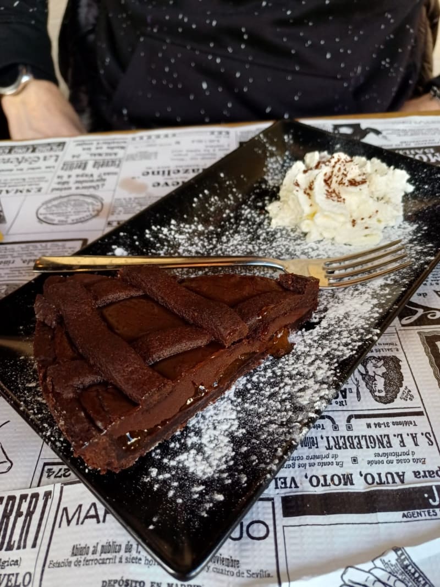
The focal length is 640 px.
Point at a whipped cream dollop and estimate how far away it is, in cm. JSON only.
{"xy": [341, 198], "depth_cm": 33.1}
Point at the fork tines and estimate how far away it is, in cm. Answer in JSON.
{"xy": [367, 264], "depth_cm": 30.9}
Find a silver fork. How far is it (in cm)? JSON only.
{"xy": [300, 266], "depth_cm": 31.2}
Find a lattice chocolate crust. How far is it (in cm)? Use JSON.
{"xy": [154, 350], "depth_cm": 24.5}
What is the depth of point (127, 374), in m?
0.236
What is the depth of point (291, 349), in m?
0.275
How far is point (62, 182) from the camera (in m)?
0.405
